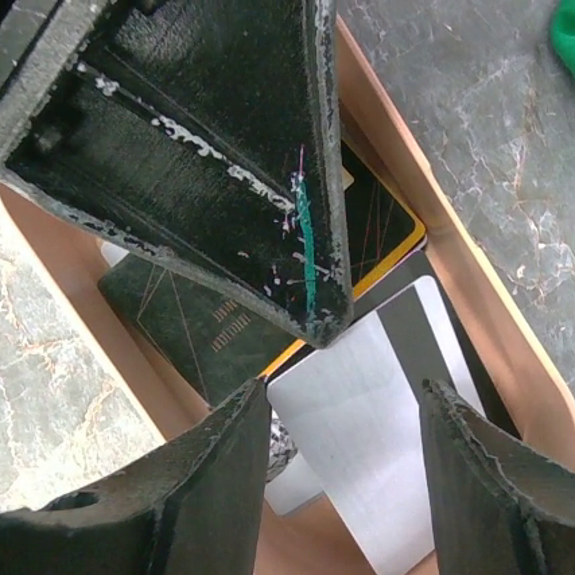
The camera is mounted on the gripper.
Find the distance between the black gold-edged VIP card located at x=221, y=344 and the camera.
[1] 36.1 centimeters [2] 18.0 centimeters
2
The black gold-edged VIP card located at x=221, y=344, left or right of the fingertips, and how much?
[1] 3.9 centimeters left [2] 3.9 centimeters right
1
